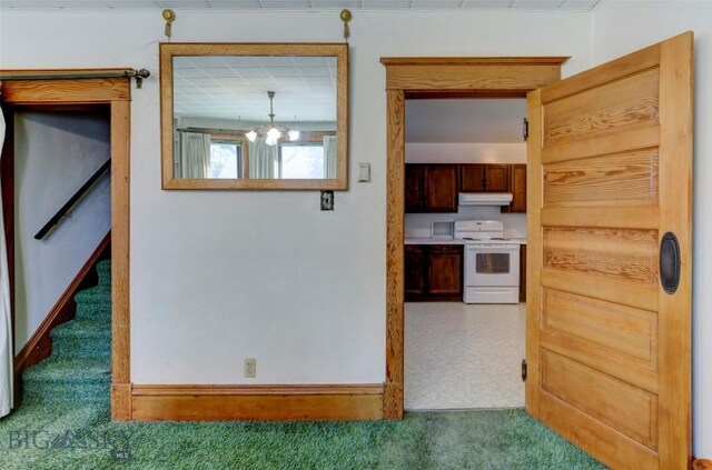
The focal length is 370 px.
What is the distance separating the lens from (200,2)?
6.89ft

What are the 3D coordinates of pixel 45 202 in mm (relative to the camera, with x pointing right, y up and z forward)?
(-2258, 234, 2723)

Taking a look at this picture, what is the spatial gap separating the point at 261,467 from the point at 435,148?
5323 mm

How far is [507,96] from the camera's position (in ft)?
7.51

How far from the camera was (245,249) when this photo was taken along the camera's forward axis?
7.30 ft

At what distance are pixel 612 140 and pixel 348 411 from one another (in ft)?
6.58

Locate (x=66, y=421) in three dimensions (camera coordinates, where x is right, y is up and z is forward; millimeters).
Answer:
(-1693, -1092, 2189)

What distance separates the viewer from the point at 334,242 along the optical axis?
7.28ft

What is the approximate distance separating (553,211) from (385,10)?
1.48 m

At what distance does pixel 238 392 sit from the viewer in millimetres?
2217

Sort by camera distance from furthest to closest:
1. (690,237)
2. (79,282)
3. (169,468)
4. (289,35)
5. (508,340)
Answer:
1. (508,340)
2. (79,282)
3. (289,35)
4. (169,468)
5. (690,237)

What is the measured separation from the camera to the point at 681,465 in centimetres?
155

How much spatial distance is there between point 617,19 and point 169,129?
8.35 ft

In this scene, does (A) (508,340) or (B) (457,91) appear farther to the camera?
(A) (508,340)

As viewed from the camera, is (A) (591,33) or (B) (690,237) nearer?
(B) (690,237)

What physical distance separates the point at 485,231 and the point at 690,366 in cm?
448

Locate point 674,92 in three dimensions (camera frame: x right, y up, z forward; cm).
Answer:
(131, 59, 154)

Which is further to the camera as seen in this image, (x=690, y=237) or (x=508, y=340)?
(x=508, y=340)

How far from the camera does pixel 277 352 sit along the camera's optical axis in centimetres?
223

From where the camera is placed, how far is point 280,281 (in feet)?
7.32

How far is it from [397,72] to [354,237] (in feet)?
3.25

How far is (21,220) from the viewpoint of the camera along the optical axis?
2564mm

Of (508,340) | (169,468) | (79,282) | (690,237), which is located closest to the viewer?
(690,237)
